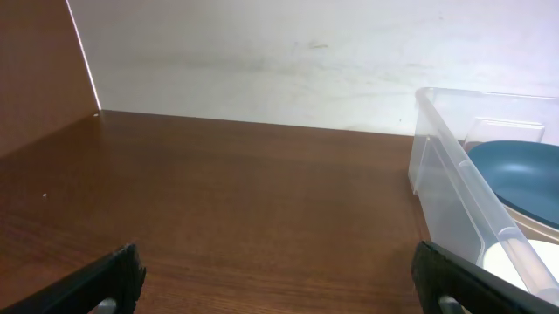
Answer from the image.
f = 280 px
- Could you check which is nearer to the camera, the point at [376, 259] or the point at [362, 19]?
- the point at [376, 259]
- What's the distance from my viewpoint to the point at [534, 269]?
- 144 mm
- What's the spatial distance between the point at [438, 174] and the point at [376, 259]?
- 116 mm
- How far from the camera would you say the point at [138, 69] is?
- 643 mm
